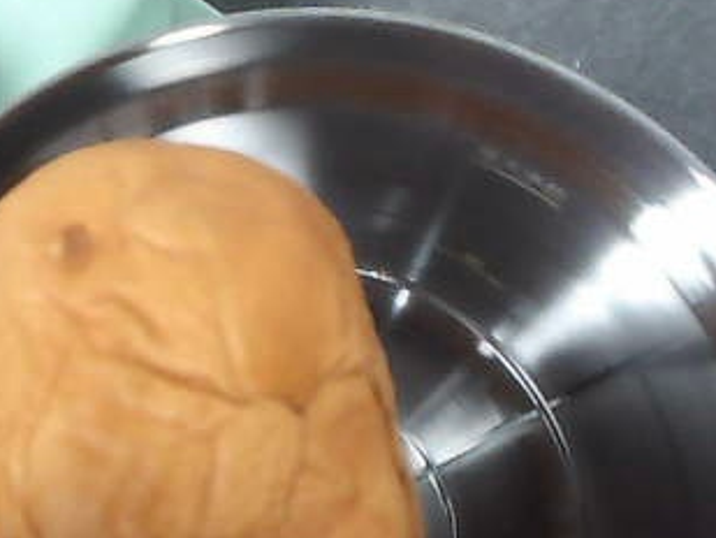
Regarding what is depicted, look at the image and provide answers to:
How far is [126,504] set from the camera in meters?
0.09

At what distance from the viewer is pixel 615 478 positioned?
17.7 cm

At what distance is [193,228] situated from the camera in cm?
10.3

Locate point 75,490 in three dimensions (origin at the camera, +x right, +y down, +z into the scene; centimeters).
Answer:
(-2.5, 2.0, 9.1)

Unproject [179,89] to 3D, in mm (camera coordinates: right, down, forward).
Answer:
(-28, -28, 166)

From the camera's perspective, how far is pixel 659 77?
329 mm

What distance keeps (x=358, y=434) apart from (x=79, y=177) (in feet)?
0.13

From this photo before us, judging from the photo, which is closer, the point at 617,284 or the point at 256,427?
the point at 256,427

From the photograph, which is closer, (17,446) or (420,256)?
(17,446)

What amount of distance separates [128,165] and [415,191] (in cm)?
7.8

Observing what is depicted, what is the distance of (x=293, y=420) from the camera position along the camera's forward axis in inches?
3.82

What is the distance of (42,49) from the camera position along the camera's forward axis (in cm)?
21.3

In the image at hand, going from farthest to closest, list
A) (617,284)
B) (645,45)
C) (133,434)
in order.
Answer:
(645,45) > (617,284) > (133,434)

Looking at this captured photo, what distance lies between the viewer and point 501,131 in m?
0.17

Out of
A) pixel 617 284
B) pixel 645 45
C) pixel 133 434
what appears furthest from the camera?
pixel 645 45

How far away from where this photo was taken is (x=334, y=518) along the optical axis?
0.315 feet

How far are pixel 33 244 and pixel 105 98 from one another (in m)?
0.07

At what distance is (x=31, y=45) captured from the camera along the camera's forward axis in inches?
8.40

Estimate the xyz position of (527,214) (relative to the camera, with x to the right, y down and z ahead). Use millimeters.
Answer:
(27, -9, 176)

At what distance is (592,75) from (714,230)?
0.18 m

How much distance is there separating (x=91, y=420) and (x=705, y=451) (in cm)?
10.4

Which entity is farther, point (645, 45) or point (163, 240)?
point (645, 45)
